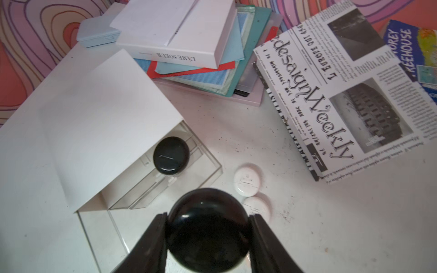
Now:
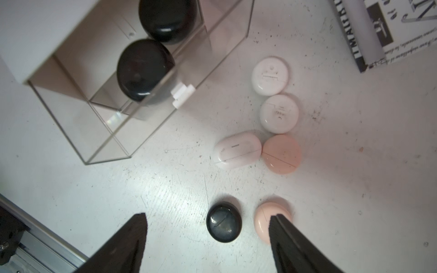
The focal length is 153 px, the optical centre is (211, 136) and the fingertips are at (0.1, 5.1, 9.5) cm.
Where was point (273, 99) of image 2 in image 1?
[250, 201]
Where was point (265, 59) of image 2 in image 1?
[243, 168]
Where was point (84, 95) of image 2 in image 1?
[106, 206]
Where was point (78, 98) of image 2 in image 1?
[102, 210]
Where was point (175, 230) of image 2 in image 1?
out of view
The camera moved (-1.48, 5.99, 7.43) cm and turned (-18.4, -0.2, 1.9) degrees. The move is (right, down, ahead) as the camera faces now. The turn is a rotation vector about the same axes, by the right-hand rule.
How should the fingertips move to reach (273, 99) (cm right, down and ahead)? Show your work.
Same point in image 1: (250, 201)
Lens distortion: small, but non-square pixels can throw off triangulation
Depth by eye: about 20.5 cm
Right of the camera: about 8.4 cm
Down from the camera: about -4.6 cm
Offset = (right, down, depth) - fingertips = (8.4, -4.6, 20.5) - (0.1, 5.1, 9.5) = (8.3, -9.7, 11.0) cm
Between the fingers? no
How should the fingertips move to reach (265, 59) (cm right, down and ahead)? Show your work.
Same point in image 1: (243, 168)
Lens distortion: small, but non-square pixels can throw off triangulation
Depth by eye: about 21.0 cm
Right of the camera: about 7.4 cm
Down from the camera: about -9.8 cm
Offset = (right, down, depth) - fingertips = (7.4, -9.8, 21.0) - (0.1, 5.1, 9.5) = (7.3, -14.9, 11.5) cm
Between the fingers? no
